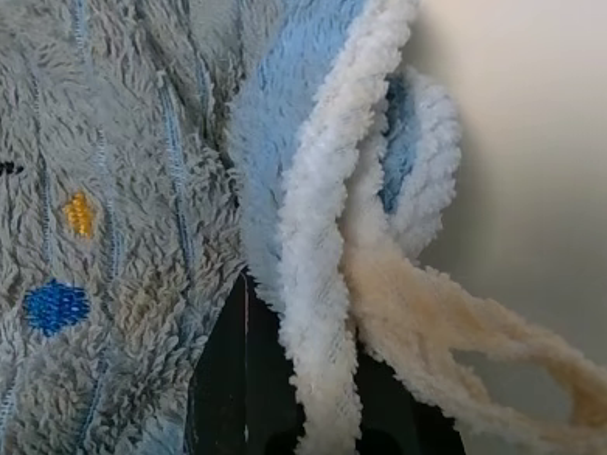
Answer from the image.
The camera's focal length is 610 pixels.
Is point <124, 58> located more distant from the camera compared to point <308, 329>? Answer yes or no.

Yes

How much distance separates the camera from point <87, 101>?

About 4.8 inches

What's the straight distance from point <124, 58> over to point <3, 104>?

About 1.1 inches

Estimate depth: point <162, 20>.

About 4.8 inches

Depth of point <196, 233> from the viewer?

About 4.7 inches

